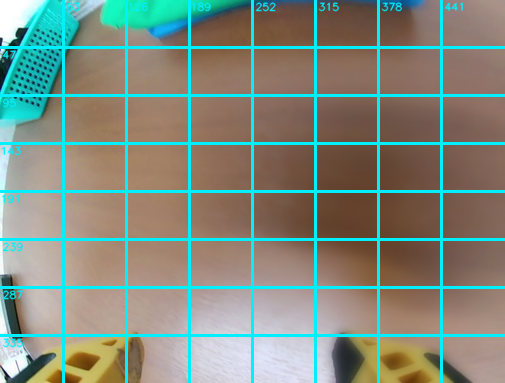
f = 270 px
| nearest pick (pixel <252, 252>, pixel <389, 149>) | pixel <389, 149> |
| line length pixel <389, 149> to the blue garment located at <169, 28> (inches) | 8.2 |
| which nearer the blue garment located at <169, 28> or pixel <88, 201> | blue garment located at <169, 28> |
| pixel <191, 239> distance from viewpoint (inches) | 7.0 |
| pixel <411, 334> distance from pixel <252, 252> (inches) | 4.4 |
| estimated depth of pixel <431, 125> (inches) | 4.7 |
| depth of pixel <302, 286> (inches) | 5.8 |
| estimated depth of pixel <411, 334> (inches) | 4.6 |
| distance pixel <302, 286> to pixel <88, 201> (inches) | 8.4 |
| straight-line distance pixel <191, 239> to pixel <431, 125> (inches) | 6.8 |
